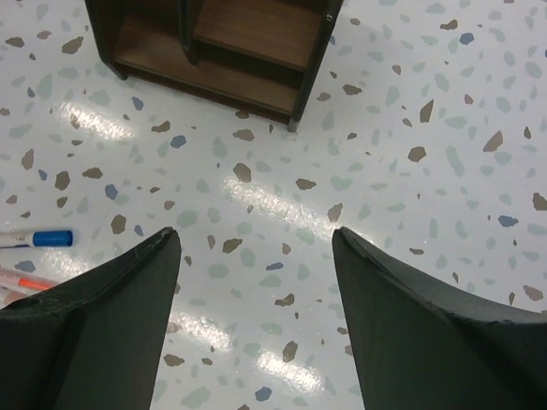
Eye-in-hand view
In the gripper's forward direction, the gap from the tips to the organizer at (233, 33) measures 8 inches.
The along-axis distance from the fingertips to the orange highlighter at (8, 279) works out to 3 inches.
The left/right gap between the gripper fingers and the orange highlighter at (8, 279) measures 9 inches left.
Measured against the claw, the organizer at (233, 33) lies left.
